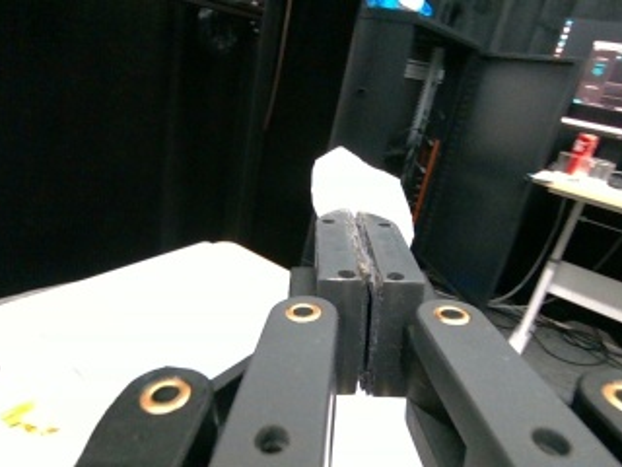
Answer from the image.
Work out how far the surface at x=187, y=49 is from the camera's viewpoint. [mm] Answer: 1338mm
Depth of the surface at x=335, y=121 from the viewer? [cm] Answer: 151.7cm
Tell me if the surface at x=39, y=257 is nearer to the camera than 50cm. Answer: No
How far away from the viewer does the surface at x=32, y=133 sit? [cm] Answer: 108.2cm
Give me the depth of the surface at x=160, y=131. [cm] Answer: 136.1cm
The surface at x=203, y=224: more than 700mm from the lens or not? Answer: Yes
